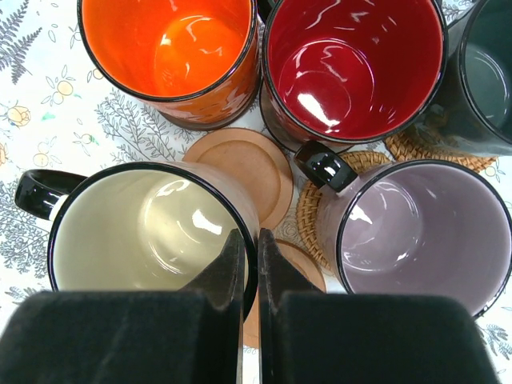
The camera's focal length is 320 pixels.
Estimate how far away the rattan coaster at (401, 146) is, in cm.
24.5
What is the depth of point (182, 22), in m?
0.222
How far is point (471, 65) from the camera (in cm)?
22.3
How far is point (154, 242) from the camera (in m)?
0.180
